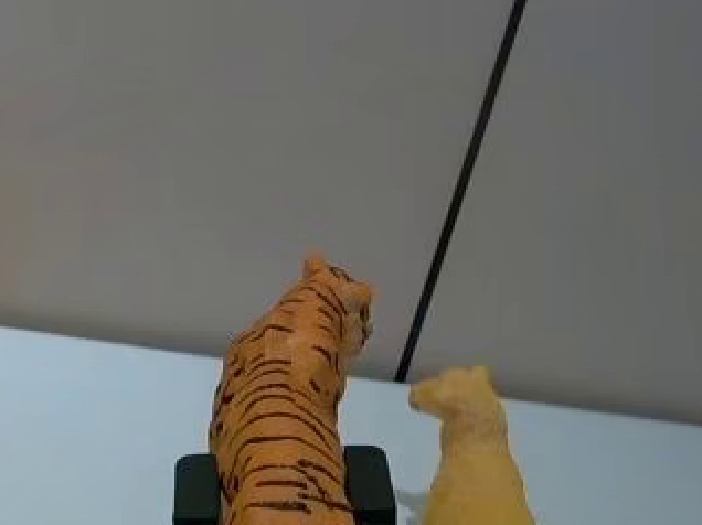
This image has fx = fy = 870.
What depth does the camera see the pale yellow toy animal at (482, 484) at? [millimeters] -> Around 230 mm
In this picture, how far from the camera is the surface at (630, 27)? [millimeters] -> Around 292 mm
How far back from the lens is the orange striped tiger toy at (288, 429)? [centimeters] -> Around 15.7 cm
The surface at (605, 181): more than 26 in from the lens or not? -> No
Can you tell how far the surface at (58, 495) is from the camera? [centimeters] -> Around 25.8 cm
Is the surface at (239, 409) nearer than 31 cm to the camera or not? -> Yes
